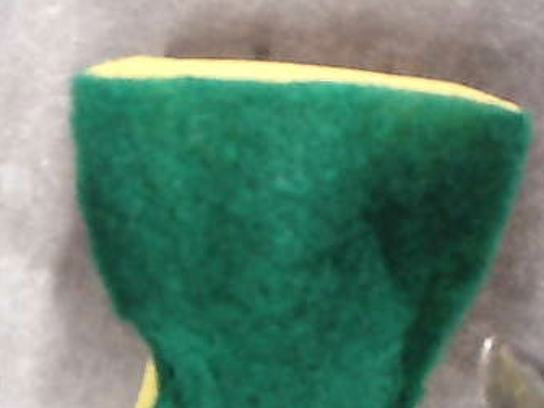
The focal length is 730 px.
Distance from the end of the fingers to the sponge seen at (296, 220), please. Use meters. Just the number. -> 0.039
